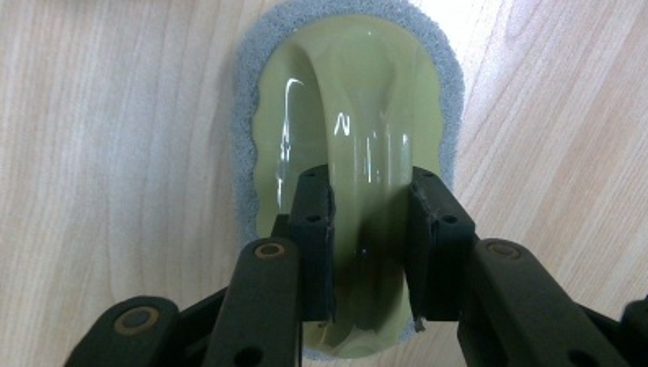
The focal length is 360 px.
Which is farther out, the surface at (x=141, y=260) or the surface at (x=292, y=221)?
(a) the surface at (x=141, y=260)
(b) the surface at (x=292, y=221)
Answer:
a
In three-dimensional space, how far apart are the surface at (x=230, y=191) and the surface at (x=292, y=221)?
(a) 3.1 inches
(b) 0.7 inches
(c) 1.9 inches
(d) 1.2 inches
Answer:
a
Is the camera closer to the surface at (x=451, y=344) than to the surface at (x=157, y=75)?
(a) Yes
(b) No
Answer:
b
Camera distance of the surface at (x=598, y=38)?
(a) 10.3 inches
(b) 19.3 inches
(c) 5.5 inches
Answer:
c
depth of the surface at (x=230, y=191)
(a) 10.4 inches
(b) 5.9 inches
Answer:
b
what depth is the surface at (x=139, y=173) at
(a) 3.8 inches
(b) 5.7 inches
Answer:
b
Distance from the surface at (x=139, y=173) to the surface at (x=141, y=260)?
(a) 1.0 inches
(b) 2.4 inches
(c) 1.5 inches
(d) 0.6 inches
Answer:
c
